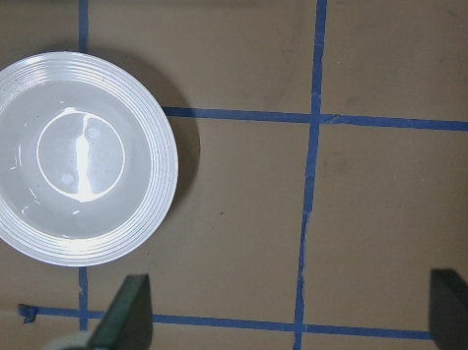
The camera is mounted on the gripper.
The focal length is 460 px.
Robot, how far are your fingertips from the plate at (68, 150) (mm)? 389 mm
